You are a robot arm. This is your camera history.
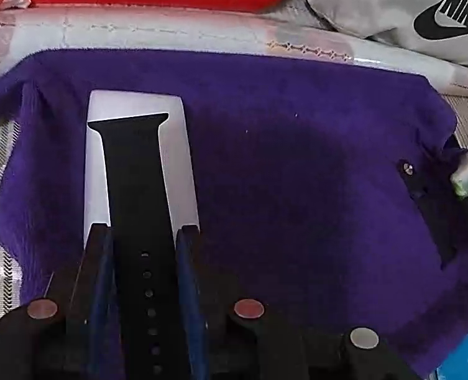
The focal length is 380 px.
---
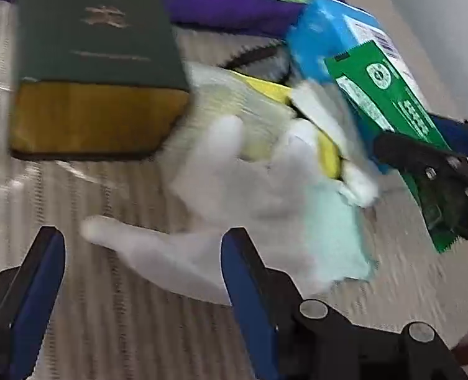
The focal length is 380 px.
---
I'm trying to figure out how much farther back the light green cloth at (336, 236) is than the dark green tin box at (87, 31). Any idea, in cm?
Approx. 9.4 centimeters
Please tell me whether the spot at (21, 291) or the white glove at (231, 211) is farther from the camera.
The white glove at (231, 211)
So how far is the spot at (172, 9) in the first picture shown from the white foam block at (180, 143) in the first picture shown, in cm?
Approx. 11.1 centimeters
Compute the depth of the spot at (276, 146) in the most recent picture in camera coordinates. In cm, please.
Approx. 22.3 centimeters
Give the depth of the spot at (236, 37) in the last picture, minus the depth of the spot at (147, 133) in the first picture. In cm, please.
15.3 centimeters
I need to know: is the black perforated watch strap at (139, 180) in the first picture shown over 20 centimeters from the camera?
No
